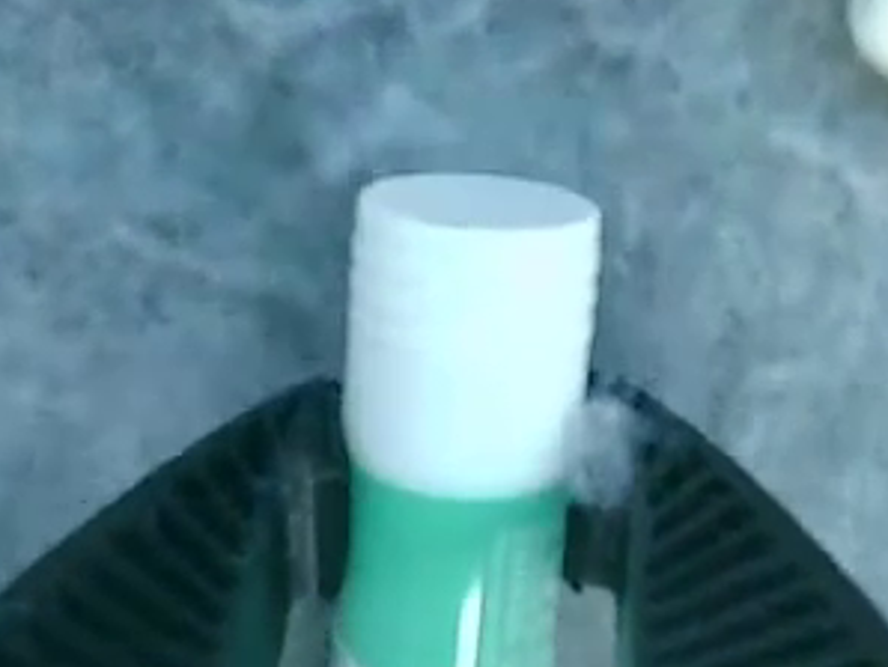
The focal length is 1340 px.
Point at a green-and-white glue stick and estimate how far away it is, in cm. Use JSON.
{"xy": [475, 266], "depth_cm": 9.8}
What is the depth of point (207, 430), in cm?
12.4
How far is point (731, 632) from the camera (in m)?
0.094
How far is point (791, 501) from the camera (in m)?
0.124
